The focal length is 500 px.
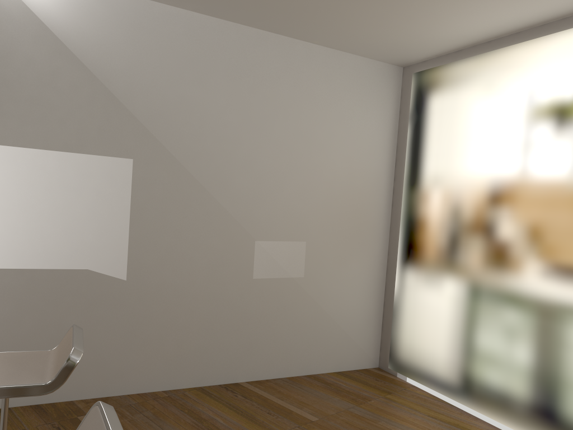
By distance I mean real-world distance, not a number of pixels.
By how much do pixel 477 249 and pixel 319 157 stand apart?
1.43 metres

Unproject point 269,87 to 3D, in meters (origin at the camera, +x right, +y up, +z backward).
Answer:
(-0.13, 1.00, -3.89)

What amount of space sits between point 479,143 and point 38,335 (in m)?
3.34

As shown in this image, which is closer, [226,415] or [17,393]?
[17,393]

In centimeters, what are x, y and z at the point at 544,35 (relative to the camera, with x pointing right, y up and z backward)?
(172, 119, -330)

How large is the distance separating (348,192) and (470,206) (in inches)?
40.6

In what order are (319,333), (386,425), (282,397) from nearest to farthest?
1. (386,425)
2. (282,397)
3. (319,333)

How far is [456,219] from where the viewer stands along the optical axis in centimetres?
384

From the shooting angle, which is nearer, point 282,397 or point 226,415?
point 226,415

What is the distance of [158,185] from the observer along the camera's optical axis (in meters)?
3.52

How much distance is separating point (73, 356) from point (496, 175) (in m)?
2.99

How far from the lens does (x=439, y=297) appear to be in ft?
12.9

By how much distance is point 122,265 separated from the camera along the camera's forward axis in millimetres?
3430

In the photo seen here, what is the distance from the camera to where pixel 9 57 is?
304 cm

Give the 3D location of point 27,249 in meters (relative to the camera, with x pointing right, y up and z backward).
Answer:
(-1.64, -0.22, -3.15)

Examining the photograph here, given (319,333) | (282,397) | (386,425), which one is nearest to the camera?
(386,425)

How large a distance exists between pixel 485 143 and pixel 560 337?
4.67 feet

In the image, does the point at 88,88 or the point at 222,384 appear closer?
the point at 88,88

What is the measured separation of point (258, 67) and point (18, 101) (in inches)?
66.4

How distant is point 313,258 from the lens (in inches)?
164

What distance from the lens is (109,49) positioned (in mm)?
3318

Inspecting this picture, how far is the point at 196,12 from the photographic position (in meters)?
3.57

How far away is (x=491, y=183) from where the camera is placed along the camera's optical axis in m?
3.58
